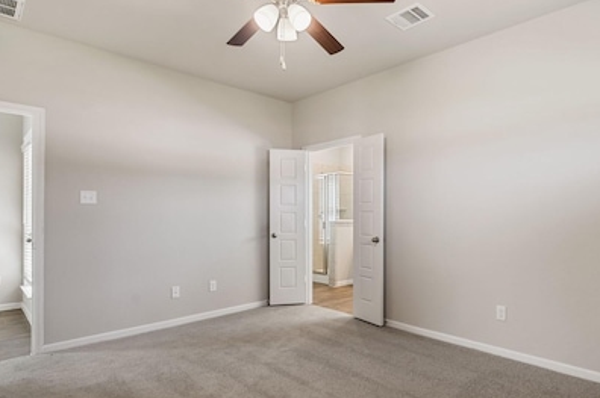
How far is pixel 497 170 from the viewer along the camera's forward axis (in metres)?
3.08

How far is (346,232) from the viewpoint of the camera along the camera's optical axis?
634 cm

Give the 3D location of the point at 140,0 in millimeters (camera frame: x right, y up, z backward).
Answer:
(-1167, 1490, -3037)

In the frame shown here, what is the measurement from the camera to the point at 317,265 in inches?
271

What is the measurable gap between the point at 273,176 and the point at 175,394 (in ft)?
9.89

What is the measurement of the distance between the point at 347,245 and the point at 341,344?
121 inches

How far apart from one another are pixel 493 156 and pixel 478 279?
1.14 m

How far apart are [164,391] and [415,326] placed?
2.40m

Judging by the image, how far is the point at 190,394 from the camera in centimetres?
258

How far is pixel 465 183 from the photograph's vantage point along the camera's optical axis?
130 inches

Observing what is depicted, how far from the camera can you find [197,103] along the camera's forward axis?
458 centimetres

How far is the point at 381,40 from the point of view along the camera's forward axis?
11.1ft

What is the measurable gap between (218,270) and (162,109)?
1.97 m

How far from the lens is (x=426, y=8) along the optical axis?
284cm

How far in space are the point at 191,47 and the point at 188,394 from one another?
10.1ft

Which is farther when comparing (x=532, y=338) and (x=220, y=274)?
(x=220, y=274)

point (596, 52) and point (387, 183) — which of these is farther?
point (387, 183)

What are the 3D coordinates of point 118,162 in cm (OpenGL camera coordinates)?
(-179, 35, -403)

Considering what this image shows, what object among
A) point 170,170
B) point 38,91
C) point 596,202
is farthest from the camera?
point 170,170

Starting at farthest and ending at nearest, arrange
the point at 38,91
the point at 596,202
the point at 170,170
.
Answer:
1. the point at 170,170
2. the point at 38,91
3. the point at 596,202

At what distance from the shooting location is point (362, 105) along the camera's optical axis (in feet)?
14.5

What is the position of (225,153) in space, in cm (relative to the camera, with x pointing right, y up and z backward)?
(-89, 55, -479)

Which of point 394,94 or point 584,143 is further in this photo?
point 394,94
